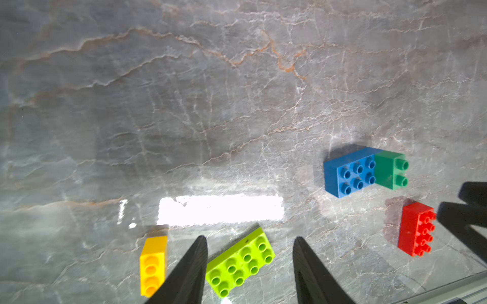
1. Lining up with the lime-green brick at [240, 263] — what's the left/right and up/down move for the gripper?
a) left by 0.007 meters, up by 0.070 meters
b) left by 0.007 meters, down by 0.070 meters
b
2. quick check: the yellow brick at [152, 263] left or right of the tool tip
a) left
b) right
a
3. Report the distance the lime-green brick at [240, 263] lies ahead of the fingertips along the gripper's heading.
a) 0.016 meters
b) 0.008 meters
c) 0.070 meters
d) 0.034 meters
d
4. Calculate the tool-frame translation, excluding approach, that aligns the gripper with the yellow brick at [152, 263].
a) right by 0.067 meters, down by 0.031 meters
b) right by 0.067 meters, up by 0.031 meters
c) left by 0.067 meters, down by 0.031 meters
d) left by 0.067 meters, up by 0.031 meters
c
